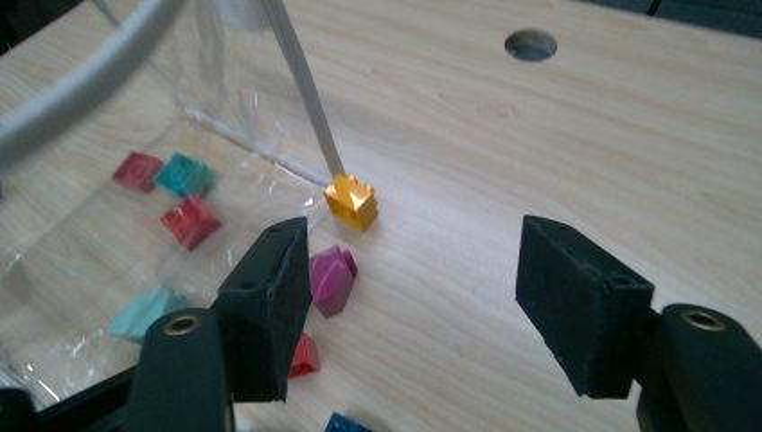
Question: Compared to 5.7 centimetres, is the blue brick seen at <184, 177> wider?
[A] No
[B] Yes
Answer: A

